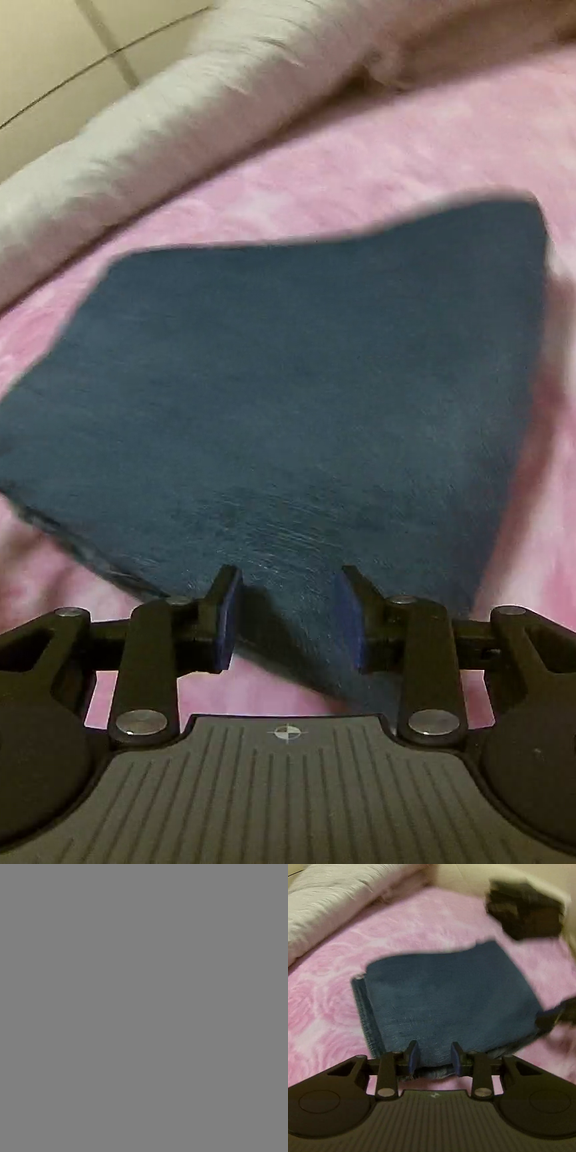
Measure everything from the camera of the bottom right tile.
Q: distance between the pink blanket at x=316, y=1001 and point x=315, y=917? In centimetres, please. Use a full sentence. Point x=315, y=917 lies at a distance from the pink blanket at x=316, y=1001 of about 22.7 cm.
Note to self: check how much farther point x=329, y=908 is from the camera than point x=344, y=1009. In centimetres, please. Use a full sentence. The distance from the camera to point x=329, y=908 minus the distance to point x=344, y=1009 comes out to 6.0 cm.
Tell me the distance from the viewpoint to the pink blanket at x=316, y=1001. In centimetres, please. Use a full sentence. The range from the camera to the pink blanket at x=316, y=1001 is 25.8 cm.
Distance of point x=410, y=896 from camera < 110 cm? True or false? true
is point x=315, y=917 closer than 21 cm to the camera
True or false? false
How far is point x=432, y=1088 from me, looking through this camera? In centimetres, please. Use a full sentence. In camera coordinates, point x=432, y=1088 has a depth of 20.3 cm.
Guess how far point x=416, y=874 is from the lens. In centimetres, please. Use a full sentence. From the lens, point x=416, y=874 is about 64.1 cm away.
